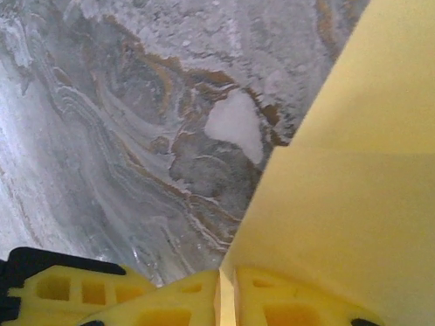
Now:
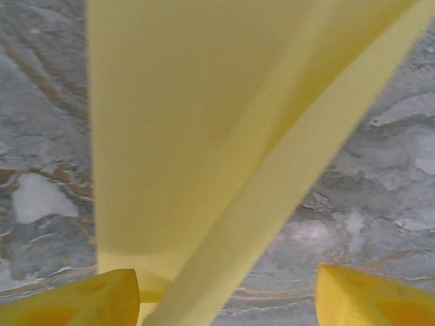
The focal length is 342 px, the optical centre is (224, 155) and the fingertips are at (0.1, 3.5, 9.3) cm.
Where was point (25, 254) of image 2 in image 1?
[191, 162]
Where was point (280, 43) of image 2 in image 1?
out of view
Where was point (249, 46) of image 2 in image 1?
out of view
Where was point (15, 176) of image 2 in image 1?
[229, 86]
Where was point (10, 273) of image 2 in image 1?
[169, 168]
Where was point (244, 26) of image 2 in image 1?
out of view
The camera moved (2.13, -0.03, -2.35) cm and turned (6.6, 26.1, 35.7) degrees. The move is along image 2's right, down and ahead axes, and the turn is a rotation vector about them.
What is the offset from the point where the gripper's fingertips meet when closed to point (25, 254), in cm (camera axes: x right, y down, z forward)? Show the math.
Same point in image 1: (191, 162)
Lens distortion: small
With the camera's turn undone = (191, 162) rotated by (-6.6, -26.1, -35.7) degrees = (50, 278)
Shift in x = 50 - 25 = 25 px
Pixels from centre = 50 - 224 = -174 px
Depth = (focal length · move right - pixels from centre · move ahead) / shift = (342 · 2.13 - (-174) · (-2.35)) / 25 = (728.46 - 408.9) / 25 = 319.56 / 25 = 12.8 cm
Right of the camera = (x - centre x) · depth / focal length = (25 - 224) · 12.8 / 342 = -7.4 cm
Down from the camera = (y - centre y) · depth / focal length = (254 - 155) · 12.8 / 342 = 3.7 cm
From the fingertips = (right, down, depth) - fingertips = (-7.4, 3.7, 12.8) - (0.1, 3.5, 9.3) = (-7.5, 0.2, 3.5) cm
Between the fingers? no
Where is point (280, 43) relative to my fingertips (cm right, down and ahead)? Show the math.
Same point in image 1: out of view, so can't triangulate
Depth by eye ≈ 9.6 cm
Right of the camera = (x - centre x) · depth / focal length = (280 - 224) · 9.6 / 342 = 1.6 cm
Down from the camera = (y - centre y) · depth / focal length = (43 - 155) · 9.6 / 342 = -3.1 cm
From the fingertips = (right, down, depth) - fingertips = (1.6, -3.1, 9.6) - (0.1, 3.5, 9.3) = (1.5, -6.6, 0.3) cm
Between the fingers? no
